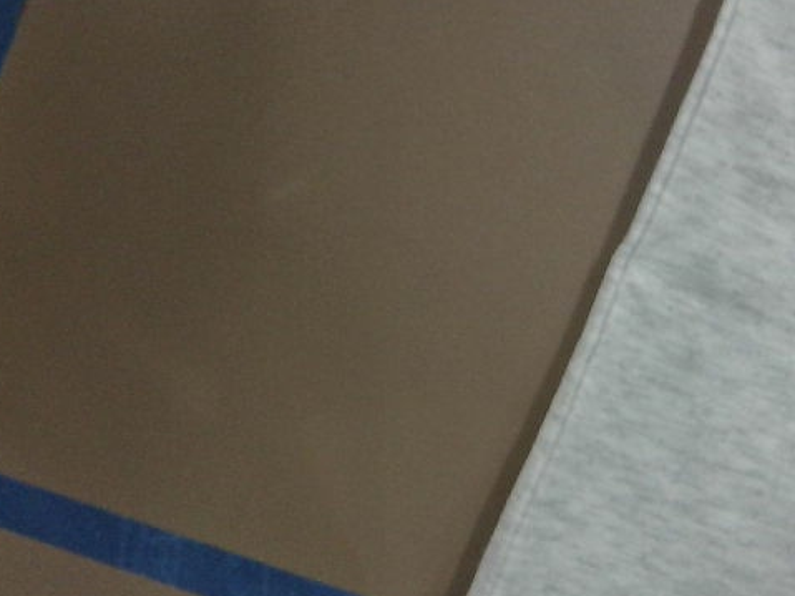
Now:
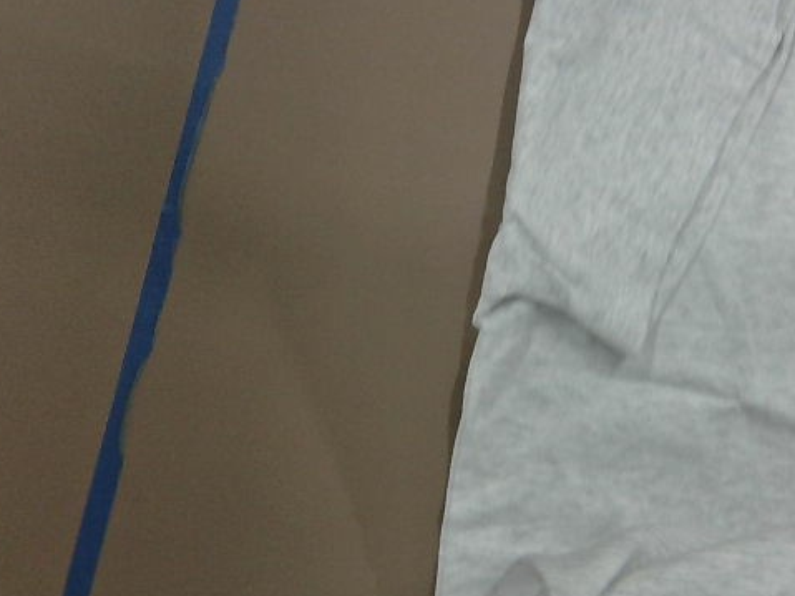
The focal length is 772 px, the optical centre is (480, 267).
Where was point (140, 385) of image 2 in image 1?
out of view
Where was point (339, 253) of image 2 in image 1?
out of view
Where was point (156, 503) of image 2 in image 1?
out of view
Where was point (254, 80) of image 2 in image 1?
out of view
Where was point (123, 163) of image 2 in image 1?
out of view
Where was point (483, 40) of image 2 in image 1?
out of view
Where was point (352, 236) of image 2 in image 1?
out of view
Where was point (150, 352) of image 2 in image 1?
out of view
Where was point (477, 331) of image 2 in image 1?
out of view
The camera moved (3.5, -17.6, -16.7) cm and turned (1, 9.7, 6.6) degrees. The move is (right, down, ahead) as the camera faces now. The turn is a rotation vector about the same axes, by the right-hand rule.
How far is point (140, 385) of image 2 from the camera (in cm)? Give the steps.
In image 1: out of view, so can't triangulate
Depth by eye ≈ 31.3 cm
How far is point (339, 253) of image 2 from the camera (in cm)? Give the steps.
In image 1: out of view, so can't triangulate
Depth by eye ≈ 33.2 cm
